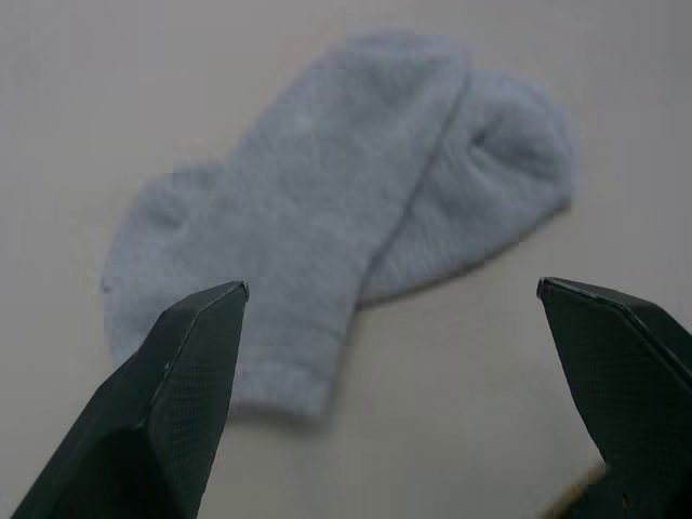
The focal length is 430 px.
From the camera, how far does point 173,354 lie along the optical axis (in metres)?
0.063

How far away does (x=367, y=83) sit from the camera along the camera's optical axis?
0.582 feet

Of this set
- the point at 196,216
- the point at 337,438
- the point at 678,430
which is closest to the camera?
the point at 678,430

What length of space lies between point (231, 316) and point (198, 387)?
0.024 m

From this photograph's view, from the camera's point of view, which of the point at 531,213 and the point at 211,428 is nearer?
the point at 211,428

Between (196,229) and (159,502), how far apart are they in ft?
0.450

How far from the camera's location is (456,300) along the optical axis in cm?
14.2

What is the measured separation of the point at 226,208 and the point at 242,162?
2.3cm

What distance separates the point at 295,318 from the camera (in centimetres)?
15.0

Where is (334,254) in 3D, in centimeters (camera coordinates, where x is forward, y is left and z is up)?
(15.5, 0.4, 0.1)

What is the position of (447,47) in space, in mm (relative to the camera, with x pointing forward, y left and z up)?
(178, -43, 89)

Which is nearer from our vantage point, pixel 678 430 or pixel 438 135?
pixel 678 430

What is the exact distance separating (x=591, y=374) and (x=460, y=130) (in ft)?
0.342

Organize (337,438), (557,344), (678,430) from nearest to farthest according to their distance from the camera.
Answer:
(678,430) < (557,344) < (337,438)

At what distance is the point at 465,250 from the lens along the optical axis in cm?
14.6

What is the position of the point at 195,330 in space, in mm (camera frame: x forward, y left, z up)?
(69, 25, -12)

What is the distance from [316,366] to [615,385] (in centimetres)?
9.0

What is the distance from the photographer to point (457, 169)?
15.3 centimetres

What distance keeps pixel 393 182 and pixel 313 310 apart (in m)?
0.055

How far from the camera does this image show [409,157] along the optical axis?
15.8 cm

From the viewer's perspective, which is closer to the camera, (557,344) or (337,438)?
(557,344)

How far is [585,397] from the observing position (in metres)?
0.082

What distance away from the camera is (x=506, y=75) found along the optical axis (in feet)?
0.539
